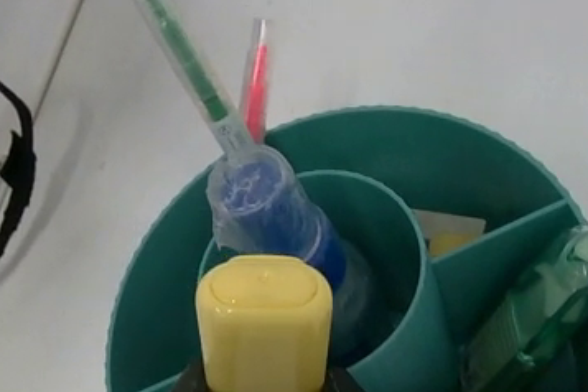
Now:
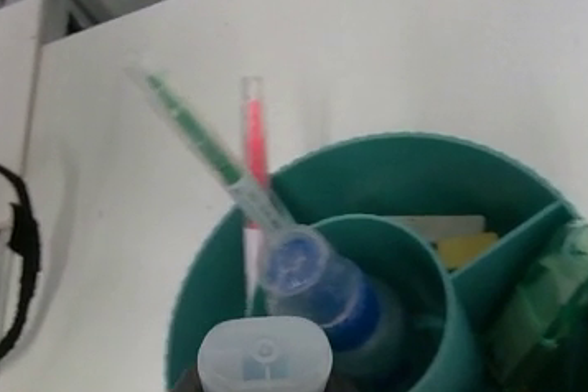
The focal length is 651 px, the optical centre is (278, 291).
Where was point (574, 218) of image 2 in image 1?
[580, 223]
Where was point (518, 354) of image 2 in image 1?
[492, 367]
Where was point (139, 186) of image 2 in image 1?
[147, 144]
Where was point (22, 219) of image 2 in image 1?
[20, 150]
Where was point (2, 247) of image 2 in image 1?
out of view
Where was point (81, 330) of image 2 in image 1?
[56, 275]
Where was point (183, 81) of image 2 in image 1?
[215, 49]
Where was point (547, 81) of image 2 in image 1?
[584, 108]
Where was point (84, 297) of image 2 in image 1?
[67, 243]
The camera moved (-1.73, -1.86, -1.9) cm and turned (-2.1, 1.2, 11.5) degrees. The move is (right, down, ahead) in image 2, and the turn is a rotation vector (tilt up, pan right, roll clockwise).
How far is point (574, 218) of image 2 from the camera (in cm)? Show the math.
Match in image 1: (580, 223)
Lens distortion: small
Corrected for the turn = (580, 223) rotated by (2.1, -1.2, -11.5) degrees = (544, 142)
Disparity in y = 142 − 218 = -76 px
Pixels from centre = 142 − 291 = -149 px
Depth = (focal length × move down − pixels from centre × move ahead) / disparity = (651 × (-1.86) − (-149) × (-1.9)) / (-76) = (-1210.86 − 283.1) / (-76) = -1493.96 / (-76) = 19.7 cm
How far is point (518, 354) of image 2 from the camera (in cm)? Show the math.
Match in image 1: (492, 367)
Lens distortion: small
Corrected for the turn = (492, 367) rotated by (2.1, -1.2, -11.5) degrees = (485, 300)
Disparity in y = 300 − 354 = -54 px
Pixels from centre = 300 − 291 = 9 px
Depth = (focal length × move down − pixels from centre × move ahead) / disparity = (651 × (-1.86) − 9 × (-1.9)) / (-54) = (-1210.86 − (-17.1)) / (-54) = -1193.76 / (-54) = 22.1 cm
